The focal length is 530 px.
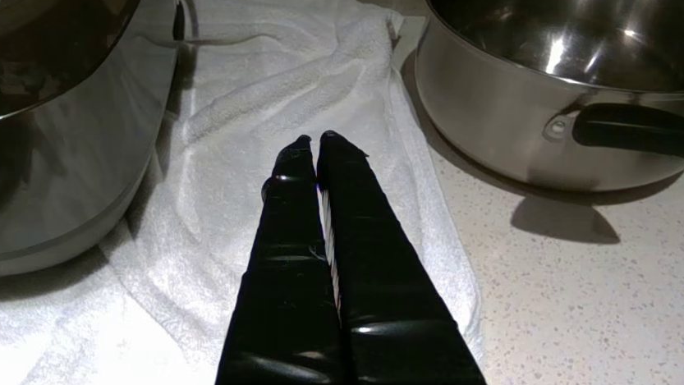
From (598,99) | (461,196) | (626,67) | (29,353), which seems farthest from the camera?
(626,67)

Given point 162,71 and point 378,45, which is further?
point 378,45

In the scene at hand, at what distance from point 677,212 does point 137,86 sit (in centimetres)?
41.2

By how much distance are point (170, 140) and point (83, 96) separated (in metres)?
0.176

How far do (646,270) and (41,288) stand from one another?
41.8cm

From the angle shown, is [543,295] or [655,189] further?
[655,189]

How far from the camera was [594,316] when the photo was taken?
371 millimetres

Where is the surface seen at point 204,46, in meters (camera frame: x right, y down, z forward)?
(-0.141, -0.149, 0.519)

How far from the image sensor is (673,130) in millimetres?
314

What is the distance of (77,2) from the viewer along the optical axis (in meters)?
0.235

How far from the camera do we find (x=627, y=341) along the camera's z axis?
0.361 metres

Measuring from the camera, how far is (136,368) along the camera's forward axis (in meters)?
0.304

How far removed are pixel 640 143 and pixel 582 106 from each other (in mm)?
55

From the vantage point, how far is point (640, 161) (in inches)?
15.38

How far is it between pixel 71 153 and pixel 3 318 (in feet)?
0.445

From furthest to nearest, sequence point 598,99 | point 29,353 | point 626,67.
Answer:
point 626,67 > point 598,99 > point 29,353

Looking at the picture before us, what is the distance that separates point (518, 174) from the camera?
424mm

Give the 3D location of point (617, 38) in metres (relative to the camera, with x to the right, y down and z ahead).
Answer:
(0.252, -0.142, 0.512)

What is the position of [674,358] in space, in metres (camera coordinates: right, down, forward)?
(0.206, 0.103, 0.356)

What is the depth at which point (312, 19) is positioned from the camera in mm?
558

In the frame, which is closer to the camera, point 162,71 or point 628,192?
point 162,71

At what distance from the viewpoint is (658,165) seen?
39.5 centimetres
